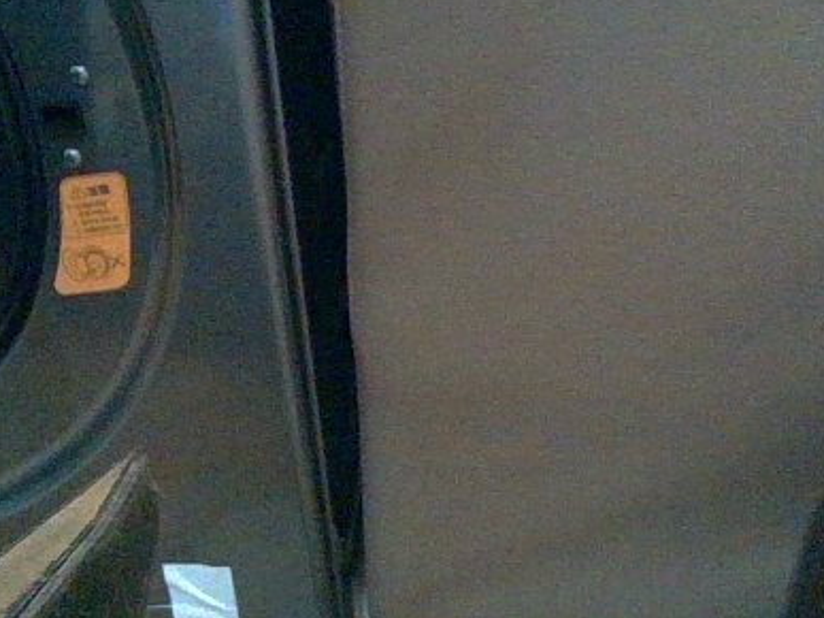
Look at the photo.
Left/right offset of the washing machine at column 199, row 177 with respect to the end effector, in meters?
left 0.110 m
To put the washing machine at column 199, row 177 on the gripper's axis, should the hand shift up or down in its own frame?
down
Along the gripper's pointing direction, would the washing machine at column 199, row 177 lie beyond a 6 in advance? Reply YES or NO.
YES
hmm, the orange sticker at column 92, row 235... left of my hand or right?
left
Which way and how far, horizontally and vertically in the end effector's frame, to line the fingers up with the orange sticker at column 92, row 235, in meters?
left 0.166 m and down 0.118 m
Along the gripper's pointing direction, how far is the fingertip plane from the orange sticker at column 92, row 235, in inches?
11.2 in
